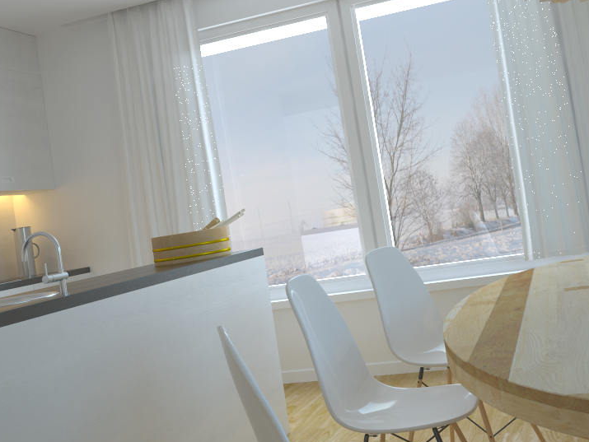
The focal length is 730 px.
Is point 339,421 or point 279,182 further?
point 279,182

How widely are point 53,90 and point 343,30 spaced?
2.22 metres

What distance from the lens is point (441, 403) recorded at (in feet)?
7.36

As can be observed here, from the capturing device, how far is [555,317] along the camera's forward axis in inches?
73.4

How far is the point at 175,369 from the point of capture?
2.88 m

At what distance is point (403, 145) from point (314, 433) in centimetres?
190

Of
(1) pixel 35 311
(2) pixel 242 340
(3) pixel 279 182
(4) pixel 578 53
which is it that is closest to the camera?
(1) pixel 35 311

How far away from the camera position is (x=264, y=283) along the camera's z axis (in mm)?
3775

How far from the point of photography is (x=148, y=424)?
267cm

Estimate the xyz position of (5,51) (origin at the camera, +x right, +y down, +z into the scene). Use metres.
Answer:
(-2.02, -1.19, 5.15)

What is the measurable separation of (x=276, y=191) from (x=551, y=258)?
184cm

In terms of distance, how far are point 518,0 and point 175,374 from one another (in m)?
2.91

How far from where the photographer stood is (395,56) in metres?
4.64

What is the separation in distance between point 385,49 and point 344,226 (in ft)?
3.92

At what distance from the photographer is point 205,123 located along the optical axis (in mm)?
4981

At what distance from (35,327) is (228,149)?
3017mm

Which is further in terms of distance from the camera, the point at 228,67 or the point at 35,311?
the point at 228,67

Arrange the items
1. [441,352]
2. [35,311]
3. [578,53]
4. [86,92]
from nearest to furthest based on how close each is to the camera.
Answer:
1. [35,311]
2. [441,352]
3. [578,53]
4. [86,92]

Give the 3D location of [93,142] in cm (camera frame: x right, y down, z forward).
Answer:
(-145, -57, 535)

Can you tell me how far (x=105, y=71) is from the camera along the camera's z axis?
17.3 feet

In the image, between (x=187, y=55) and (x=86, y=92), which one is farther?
(x=86, y=92)

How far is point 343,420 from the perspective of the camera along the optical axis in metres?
2.10

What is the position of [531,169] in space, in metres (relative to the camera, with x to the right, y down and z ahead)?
(1.41, -0.30, 4.26)
